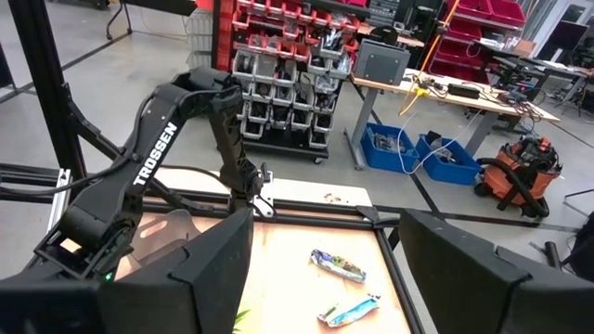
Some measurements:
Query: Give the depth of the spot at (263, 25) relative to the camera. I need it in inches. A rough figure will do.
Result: The spot at (263, 25) sits about 80 in away.
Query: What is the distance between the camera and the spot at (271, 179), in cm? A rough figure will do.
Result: It's about 87 cm away.
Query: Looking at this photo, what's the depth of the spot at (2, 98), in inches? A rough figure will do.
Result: The spot at (2, 98) sits about 95 in away.
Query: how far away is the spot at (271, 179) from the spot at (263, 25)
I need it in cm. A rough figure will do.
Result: Close to 155 cm.
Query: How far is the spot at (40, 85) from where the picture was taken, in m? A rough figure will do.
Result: Depth: 0.52 m.
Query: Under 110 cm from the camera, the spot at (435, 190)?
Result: no
